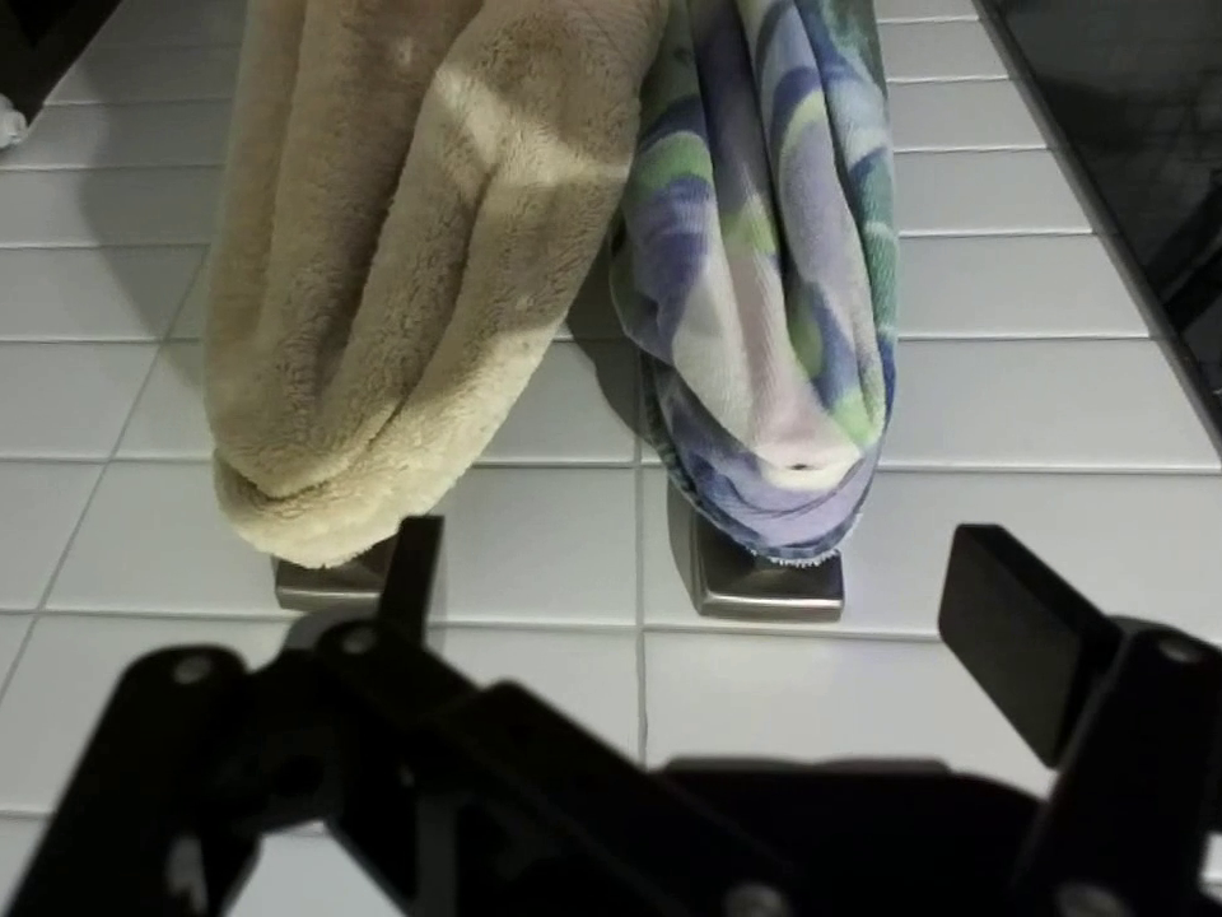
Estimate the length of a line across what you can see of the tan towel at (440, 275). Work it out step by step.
True size ≈ 13.1 cm
Edges: (218, 243), (573, 295)
Size in the image = √((573 − 218)² + (295 − 243)²) = 359 px
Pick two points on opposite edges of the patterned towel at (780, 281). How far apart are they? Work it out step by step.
True size ≈ 10.3 cm
Edges: (612, 281), (894, 281)
Size in the image = 894 − 612 = 282 px
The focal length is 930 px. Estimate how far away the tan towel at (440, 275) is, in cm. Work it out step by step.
Distance = focal length × true size ÷ size in the image = 930 × 13.1 ÷ 359 = 33.9 cm
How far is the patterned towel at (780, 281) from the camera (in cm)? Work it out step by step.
Distance = focal length × true size ÷ size in the image = 930 × 10.3 ÷ 282 = 34.0 cm
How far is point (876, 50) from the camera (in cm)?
37.6
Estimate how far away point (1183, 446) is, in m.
0.37
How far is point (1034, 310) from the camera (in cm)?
42.3
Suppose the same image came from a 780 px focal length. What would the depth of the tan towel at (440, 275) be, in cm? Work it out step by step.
Distance = focal length × true size ÷ size in the image = 780 × 13.1 ÷ 359 = 28.5 cm
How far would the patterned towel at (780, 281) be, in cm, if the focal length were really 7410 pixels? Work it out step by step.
Distance = focal length × true size ÷ size in the image = 7410 × 10.3 ÷ 282 = 270.6 cm
